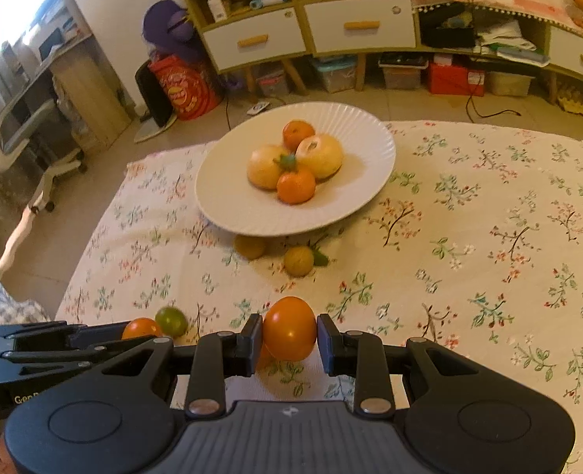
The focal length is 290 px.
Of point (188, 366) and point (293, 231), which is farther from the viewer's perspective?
point (293, 231)

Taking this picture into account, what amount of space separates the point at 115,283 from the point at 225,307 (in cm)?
16.3

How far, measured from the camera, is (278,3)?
30.25 inches

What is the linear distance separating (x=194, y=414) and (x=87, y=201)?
4.911 ft

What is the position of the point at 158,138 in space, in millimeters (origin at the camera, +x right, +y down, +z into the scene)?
(-648, -492, 1265)

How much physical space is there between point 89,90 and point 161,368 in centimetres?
187.4

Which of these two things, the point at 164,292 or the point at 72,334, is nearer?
the point at 72,334

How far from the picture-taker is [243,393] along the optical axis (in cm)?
20.0

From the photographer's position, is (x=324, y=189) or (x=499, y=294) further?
(x=324, y=189)

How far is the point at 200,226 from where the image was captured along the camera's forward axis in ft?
1.01

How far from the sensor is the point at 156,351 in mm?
78

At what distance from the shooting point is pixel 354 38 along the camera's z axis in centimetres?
82.3

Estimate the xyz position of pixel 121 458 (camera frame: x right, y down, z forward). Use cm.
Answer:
(-3.0, 3.9, 3.3)

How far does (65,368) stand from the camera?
3.64 inches

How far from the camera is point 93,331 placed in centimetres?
16.8

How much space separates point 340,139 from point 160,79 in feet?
3.90

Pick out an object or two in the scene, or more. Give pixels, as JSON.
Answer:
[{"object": "office chair", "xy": [26, 144]}]

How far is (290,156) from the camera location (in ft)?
0.90
